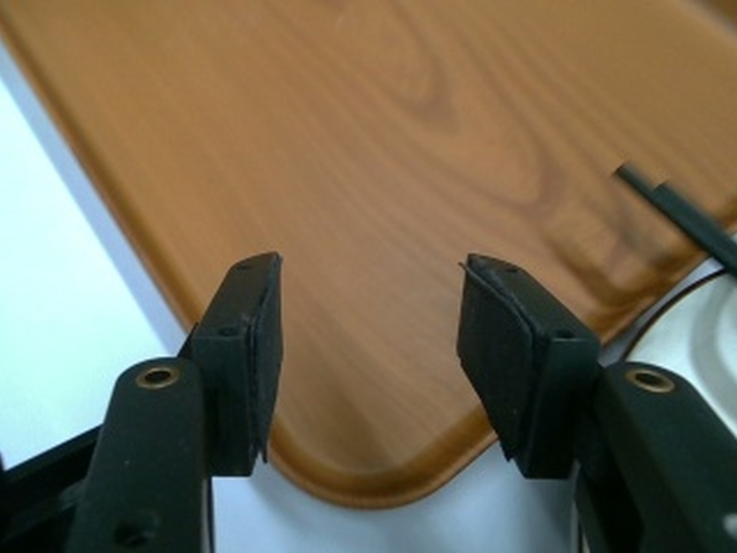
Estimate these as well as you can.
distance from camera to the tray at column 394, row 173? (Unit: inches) I'd estimate 7.0 inches.
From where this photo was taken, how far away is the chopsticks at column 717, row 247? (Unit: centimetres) Roughly 14.4 centimetres.
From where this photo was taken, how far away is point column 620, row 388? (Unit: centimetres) Approximately 7.0 centimetres.
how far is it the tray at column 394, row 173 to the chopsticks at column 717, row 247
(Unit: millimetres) I'd say 97 millimetres.
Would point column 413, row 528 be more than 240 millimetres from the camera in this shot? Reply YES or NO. NO.
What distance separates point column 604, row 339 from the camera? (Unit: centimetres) Depth: 15.2 centimetres.
